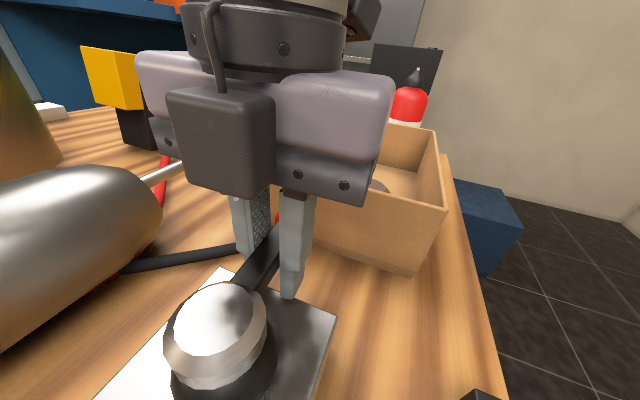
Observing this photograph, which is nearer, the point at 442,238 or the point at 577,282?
the point at 442,238

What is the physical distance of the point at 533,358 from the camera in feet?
3.02

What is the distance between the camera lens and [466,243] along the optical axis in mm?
330

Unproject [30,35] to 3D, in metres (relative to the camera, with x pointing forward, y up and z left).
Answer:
(1.079, 0.785, 1.382)

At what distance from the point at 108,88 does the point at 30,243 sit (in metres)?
0.37

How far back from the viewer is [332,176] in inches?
3.68

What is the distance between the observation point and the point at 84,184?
0.19 metres

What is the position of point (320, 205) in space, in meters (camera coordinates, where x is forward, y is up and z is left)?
(0.255, -0.006, -0.001)

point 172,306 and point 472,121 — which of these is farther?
point 472,121

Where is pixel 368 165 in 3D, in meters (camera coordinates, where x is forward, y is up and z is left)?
(0.088, 0.013, -0.019)

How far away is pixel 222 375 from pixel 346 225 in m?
0.18

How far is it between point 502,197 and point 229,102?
159.8cm

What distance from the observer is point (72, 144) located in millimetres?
473

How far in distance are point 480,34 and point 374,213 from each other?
2.09 m

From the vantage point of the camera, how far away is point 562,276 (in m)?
1.31

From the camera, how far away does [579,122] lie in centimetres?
163.7

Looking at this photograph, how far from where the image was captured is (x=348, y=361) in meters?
0.19

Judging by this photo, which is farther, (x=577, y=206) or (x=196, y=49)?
(x=577, y=206)

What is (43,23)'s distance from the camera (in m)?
1.11

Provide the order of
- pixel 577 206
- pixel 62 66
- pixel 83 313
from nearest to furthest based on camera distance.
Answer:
pixel 83 313 < pixel 62 66 < pixel 577 206

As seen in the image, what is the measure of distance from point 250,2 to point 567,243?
91.18 inches

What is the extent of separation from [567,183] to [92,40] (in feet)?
11.30

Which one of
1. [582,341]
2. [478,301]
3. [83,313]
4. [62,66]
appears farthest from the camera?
[62,66]
